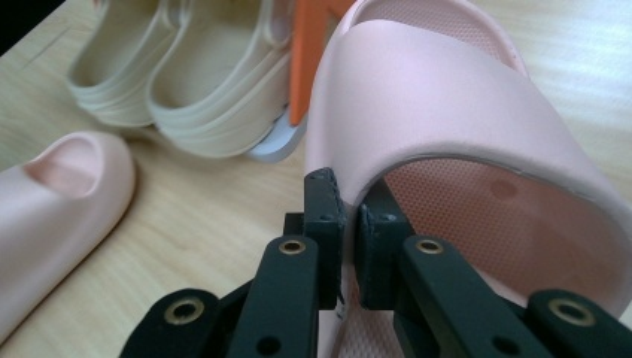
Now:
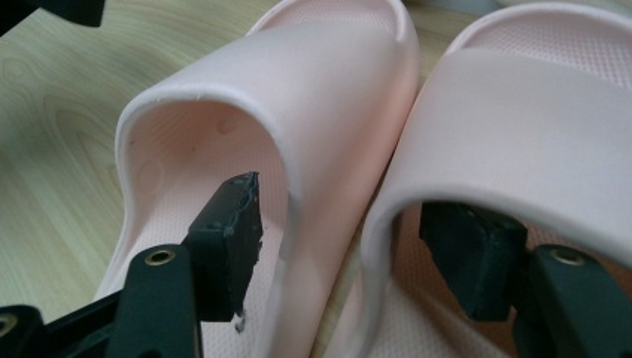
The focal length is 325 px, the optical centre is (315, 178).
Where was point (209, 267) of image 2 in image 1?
on the gripper
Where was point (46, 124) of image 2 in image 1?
out of view
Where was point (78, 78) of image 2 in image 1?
out of view
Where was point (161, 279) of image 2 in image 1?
on the gripper
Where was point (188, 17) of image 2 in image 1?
[22, 136]
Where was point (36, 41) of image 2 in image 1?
out of view
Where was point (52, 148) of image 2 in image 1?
out of view
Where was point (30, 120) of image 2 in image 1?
out of view
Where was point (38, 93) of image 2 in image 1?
out of view
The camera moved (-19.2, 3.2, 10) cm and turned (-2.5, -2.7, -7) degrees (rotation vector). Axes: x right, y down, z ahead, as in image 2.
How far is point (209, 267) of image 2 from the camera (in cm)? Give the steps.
In image 1: it moves with the camera, so can't triangulate
Depth ≈ 6.5 cm
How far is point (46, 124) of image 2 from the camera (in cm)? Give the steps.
In image 1: out of view, so can't triangulate
Depth ≈ 24.2 cm
